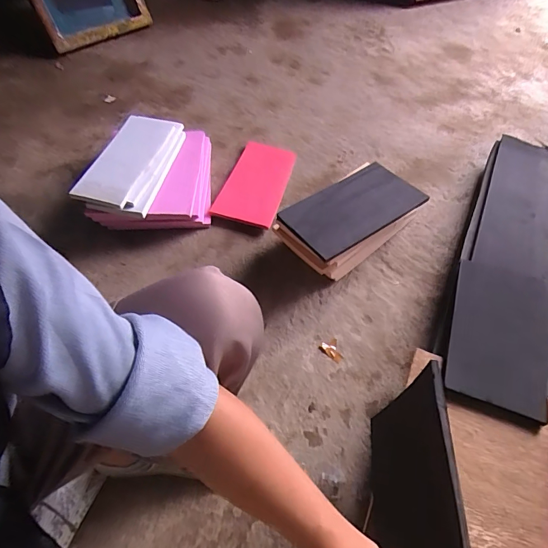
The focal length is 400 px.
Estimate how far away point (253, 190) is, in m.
0.980
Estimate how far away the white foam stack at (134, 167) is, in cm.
90.2
